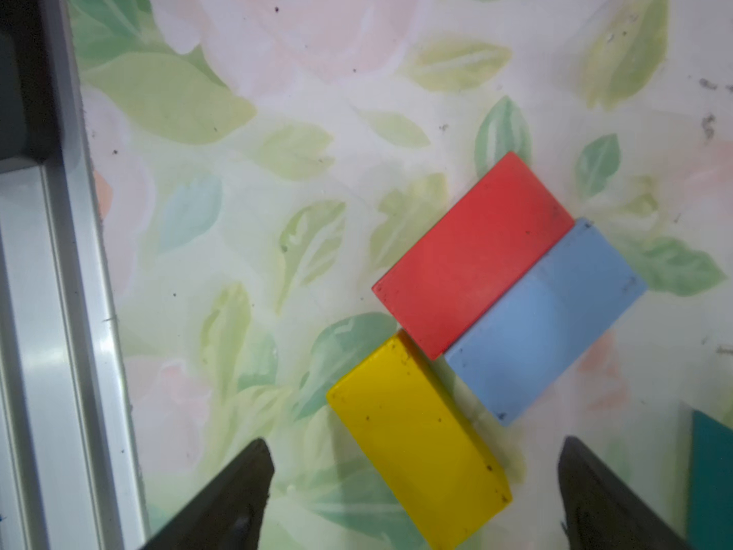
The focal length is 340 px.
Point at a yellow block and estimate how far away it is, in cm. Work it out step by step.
Pixel: (441, 471)
Edge pixels: (379, 473), (462, 414)
Span in pixels = √((462 − 379)² + (473 − 414)²) = 102 px
Actual span ≈ 3.1 cm
Depth = focal length × actual span ÷ span in pixels = 340 × 3.1 ÷ 102 = 10.3 cm
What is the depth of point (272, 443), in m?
0.126
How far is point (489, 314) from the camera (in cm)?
10.7
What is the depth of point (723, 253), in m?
0.116
